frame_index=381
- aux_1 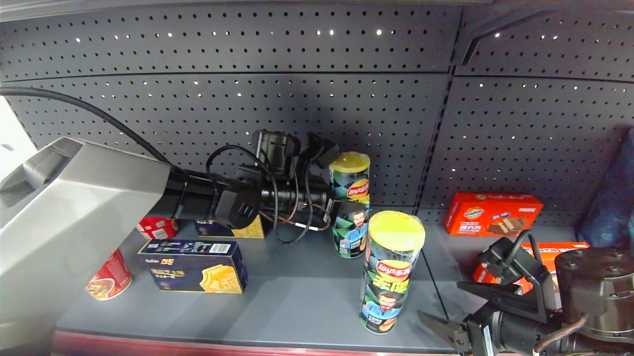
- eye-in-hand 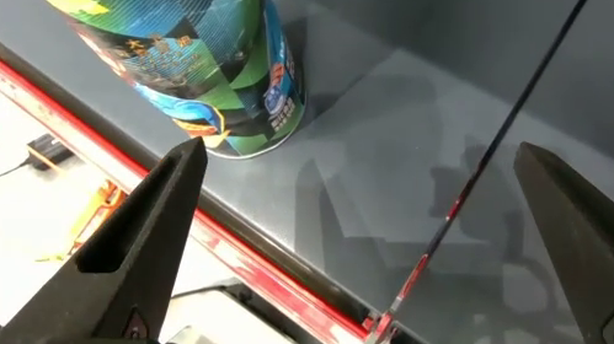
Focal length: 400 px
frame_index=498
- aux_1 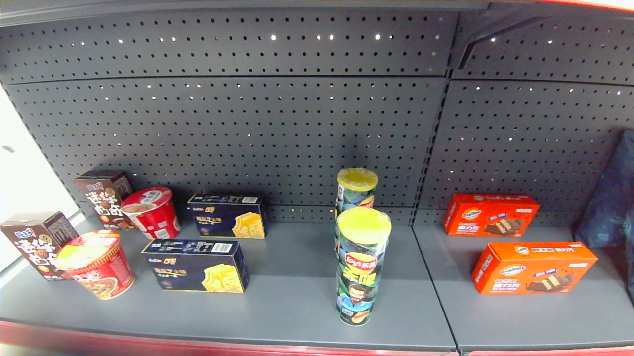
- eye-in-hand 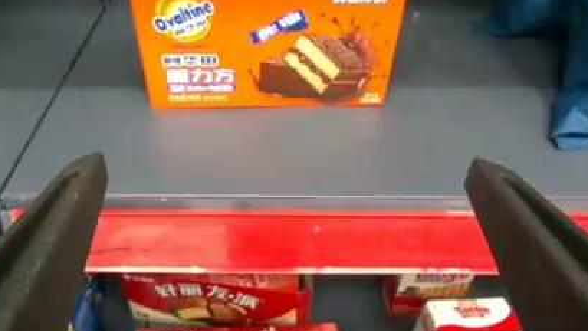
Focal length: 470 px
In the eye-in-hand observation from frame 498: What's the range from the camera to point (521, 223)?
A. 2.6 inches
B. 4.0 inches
B

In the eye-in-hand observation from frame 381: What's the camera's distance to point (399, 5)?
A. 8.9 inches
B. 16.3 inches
A

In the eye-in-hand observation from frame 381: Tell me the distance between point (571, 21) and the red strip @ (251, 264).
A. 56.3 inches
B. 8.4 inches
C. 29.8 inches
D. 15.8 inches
B

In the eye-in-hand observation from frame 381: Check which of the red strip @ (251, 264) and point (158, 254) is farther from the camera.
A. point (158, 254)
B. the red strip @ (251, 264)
B

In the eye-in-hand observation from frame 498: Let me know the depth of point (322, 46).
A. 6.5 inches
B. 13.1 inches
B

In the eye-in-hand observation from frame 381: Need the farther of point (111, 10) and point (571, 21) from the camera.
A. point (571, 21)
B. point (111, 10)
A

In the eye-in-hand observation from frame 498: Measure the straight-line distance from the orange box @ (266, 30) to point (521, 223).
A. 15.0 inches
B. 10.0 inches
B

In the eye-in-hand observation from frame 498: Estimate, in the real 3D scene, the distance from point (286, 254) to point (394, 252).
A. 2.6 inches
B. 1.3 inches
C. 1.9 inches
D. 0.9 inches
A

